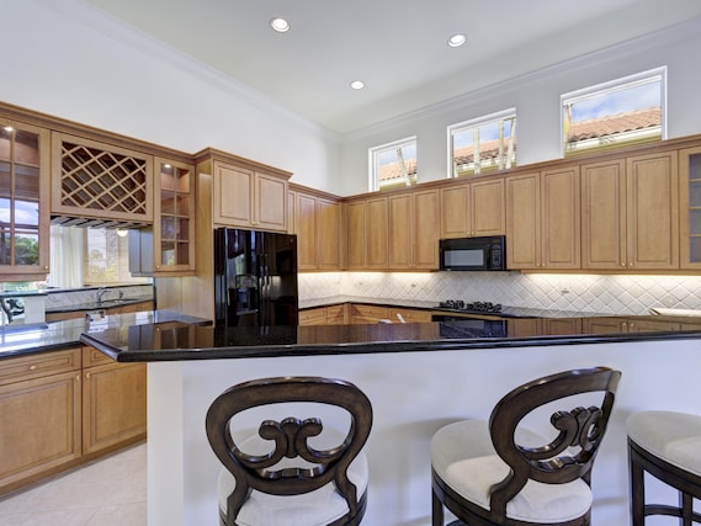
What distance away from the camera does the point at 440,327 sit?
1419 millimetres

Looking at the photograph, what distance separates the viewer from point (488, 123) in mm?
4183

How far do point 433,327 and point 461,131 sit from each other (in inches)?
148

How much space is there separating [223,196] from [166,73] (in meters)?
1.41

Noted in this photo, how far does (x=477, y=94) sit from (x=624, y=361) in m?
3.71

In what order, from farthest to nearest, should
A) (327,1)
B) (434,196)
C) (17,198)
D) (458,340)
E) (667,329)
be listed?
(434,196)
(327,1)
(17,198)
(667,329)
(458,340)

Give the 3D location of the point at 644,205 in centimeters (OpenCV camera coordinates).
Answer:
(267, -53, 303)

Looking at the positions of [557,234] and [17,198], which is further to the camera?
[557,234]

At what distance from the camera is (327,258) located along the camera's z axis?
479 centimetres

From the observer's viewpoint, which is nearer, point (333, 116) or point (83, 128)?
point (83, 128)

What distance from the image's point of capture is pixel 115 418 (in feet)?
8.04

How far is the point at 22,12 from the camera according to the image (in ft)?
7.83

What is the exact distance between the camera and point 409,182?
4833mm

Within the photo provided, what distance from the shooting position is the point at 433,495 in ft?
3.70

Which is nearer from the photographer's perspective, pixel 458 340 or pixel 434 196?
pixel 458 340

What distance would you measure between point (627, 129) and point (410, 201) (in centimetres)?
233

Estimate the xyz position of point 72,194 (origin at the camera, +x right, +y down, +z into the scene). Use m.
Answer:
(-2.12, -0.52, 2.42)

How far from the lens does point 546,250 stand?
138 inches

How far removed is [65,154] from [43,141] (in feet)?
0.48

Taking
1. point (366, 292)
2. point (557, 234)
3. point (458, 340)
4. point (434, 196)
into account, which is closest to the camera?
point (458, 340)

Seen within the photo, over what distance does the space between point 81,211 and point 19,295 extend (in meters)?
0.96

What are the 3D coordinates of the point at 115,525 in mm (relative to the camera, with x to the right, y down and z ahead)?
(-1325, 1475, 1797)

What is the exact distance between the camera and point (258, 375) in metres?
1.19
